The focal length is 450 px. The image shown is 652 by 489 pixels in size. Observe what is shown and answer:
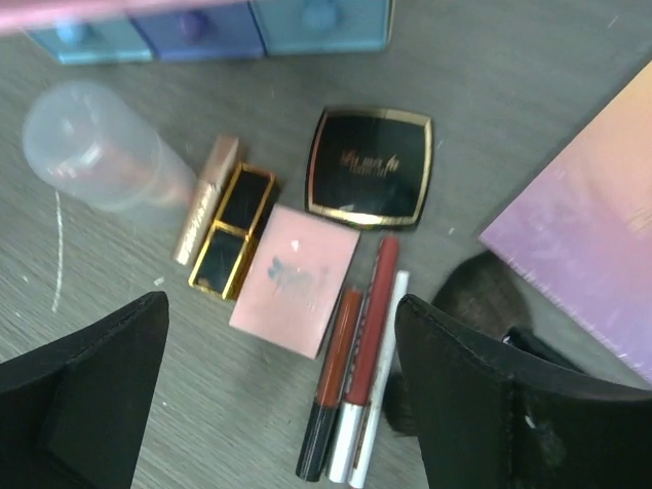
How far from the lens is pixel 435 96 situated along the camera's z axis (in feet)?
0.88

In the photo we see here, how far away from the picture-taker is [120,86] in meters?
0.29

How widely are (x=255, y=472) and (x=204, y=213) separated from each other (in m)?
0.15

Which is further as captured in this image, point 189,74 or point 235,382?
point 189,74

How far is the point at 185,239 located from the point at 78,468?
0.18 metres

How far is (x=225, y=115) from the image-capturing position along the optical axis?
0.913ft

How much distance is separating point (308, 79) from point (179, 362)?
0.19 m

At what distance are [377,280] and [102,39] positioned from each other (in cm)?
22.7

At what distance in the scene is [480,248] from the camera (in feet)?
0.82

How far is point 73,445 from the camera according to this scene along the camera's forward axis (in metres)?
0.08

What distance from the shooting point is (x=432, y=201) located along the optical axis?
25.7cm

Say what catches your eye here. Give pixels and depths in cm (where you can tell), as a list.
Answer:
- clear jar (99, 147)
- pink compact (293, 280): 24.5 cm
- black compact (370, 165): 24.5 cm
- iridescent palette (627, 246): 24.2 cm
- gold-edged black case (232, 229): 24.3 cm

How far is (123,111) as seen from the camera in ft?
0.61

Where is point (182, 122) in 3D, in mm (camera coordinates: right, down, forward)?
(-93, -79, 281)

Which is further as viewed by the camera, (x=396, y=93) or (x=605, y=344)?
(x=396, y=93)

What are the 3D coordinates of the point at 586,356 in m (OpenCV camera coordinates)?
(0.132, 0.057, 0.235)

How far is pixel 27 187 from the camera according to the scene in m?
0.28

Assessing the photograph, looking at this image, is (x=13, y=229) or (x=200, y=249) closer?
(x=200, y=249)
